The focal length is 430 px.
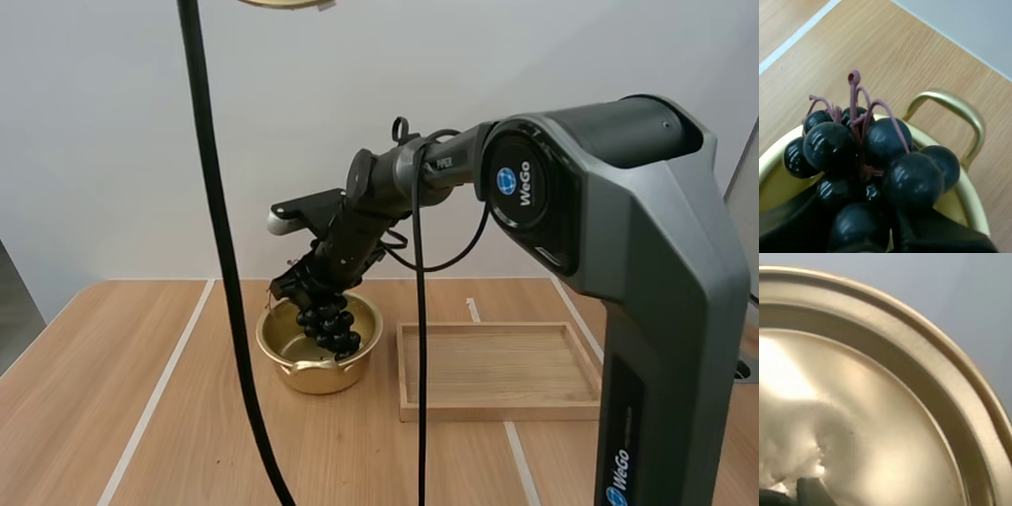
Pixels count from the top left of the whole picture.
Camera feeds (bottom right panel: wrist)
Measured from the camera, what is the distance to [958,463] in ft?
0.477

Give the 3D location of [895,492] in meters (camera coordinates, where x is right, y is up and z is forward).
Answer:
(0.003, -0.037, 0.141)

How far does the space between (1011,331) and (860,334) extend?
62.5 centimetres

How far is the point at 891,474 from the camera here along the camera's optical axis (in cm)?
14.2

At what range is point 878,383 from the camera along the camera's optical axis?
144 millimetres

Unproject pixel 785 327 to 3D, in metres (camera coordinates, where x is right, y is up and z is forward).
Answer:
(-0.033, 0.017, 0.139)

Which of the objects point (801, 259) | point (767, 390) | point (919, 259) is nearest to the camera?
point (767, 390)

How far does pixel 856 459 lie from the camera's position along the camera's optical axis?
0.140 m

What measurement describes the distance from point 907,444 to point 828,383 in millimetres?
33

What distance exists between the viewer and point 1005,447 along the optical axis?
0.141m

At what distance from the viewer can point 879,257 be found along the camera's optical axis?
56.1 cm

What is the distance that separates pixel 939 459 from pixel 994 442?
0.018 metres

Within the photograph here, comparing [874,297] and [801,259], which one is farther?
[801,259]

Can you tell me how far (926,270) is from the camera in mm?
609

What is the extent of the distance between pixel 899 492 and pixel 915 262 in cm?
49.7

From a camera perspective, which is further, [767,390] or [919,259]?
[919,259]

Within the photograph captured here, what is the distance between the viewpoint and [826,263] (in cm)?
51.5
